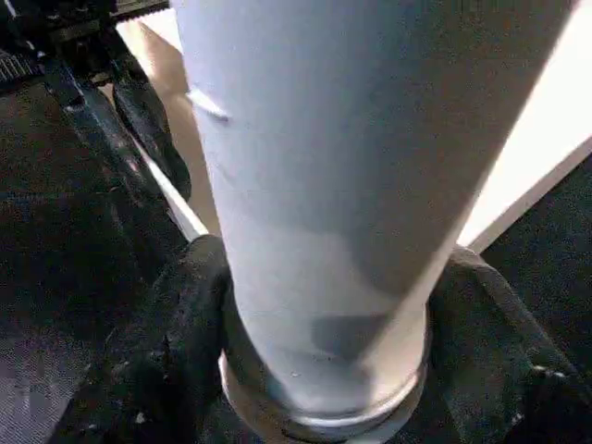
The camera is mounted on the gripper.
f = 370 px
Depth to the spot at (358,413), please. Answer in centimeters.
Roughly 8.4 cm.
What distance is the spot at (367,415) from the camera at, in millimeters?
About 84 mm from the camera.
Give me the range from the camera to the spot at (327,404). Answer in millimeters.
82 mm.
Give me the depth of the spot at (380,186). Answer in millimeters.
46 mm or so.
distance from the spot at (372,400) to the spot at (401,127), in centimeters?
My estimate is 6.6 cm.
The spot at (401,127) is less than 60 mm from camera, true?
Yes
